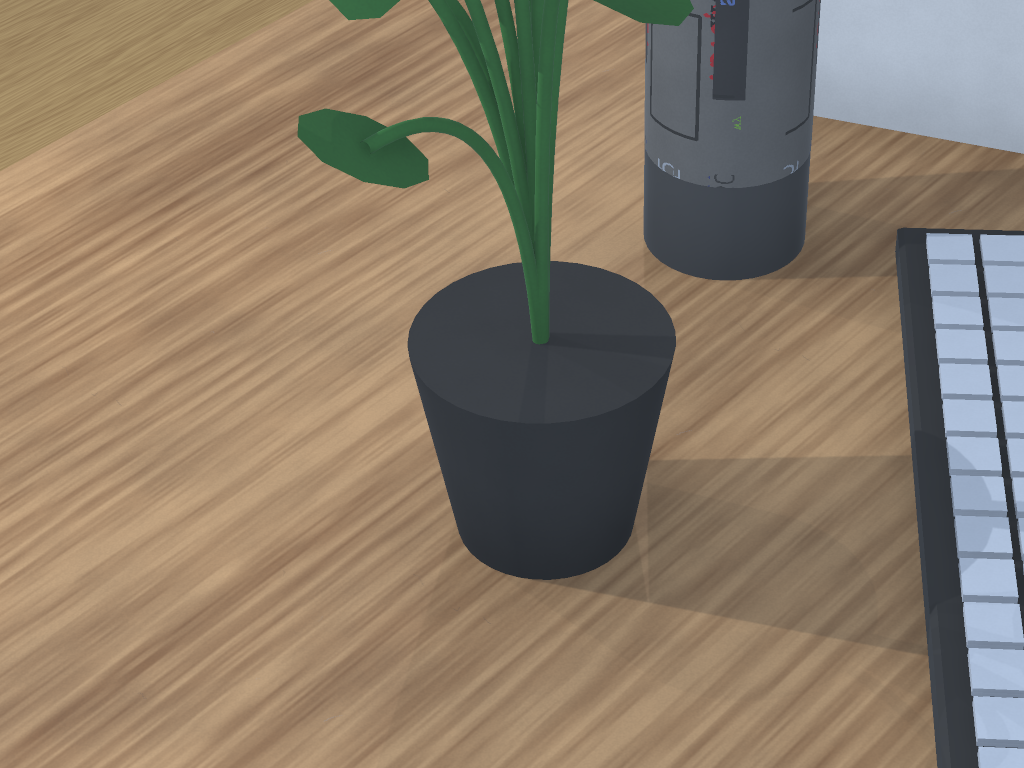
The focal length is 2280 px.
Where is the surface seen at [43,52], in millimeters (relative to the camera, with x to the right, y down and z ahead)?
(-491, -348, 2392)

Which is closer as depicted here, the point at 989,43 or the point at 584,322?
the point at 584,322

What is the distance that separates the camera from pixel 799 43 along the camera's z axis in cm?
77.5

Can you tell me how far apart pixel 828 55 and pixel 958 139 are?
61mm

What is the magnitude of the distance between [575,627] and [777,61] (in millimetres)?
213

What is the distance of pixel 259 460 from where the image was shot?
753 millimetres

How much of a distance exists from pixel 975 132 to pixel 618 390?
11.43 inches

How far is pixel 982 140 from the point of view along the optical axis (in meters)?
0.890

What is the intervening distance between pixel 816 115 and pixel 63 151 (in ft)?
0.985

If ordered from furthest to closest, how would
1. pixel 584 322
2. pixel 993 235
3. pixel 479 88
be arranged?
1. pixel 993 235
2. pixel 584 322
3. pixel 479 88

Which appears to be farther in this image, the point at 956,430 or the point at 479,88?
the point at 956,430

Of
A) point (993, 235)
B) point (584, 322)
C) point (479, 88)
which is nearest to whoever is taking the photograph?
point (479, 88)

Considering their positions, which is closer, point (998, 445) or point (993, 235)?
point (998, 445)

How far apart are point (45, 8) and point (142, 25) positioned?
0.388ft

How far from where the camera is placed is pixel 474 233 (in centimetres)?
85.3

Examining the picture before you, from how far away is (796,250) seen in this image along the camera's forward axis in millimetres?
834

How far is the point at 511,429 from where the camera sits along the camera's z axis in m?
0.654

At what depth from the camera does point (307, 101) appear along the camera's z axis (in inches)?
36.65

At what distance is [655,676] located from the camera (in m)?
0.671

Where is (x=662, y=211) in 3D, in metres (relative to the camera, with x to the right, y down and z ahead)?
(0.054, -0.062, 0.822)

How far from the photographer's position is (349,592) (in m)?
0.702

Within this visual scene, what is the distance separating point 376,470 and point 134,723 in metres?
0.129

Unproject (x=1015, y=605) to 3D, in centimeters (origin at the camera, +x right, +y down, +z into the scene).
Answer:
(14.7, 6.5, 66.6)
